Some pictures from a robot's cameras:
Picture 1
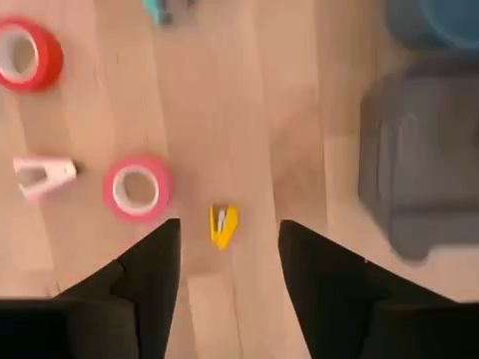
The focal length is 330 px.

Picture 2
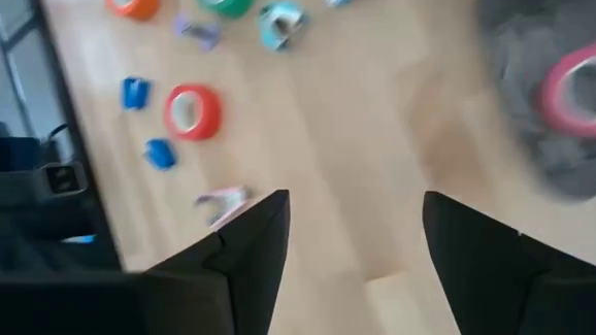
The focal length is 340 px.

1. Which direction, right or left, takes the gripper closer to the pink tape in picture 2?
right
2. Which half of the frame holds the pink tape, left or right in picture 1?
left
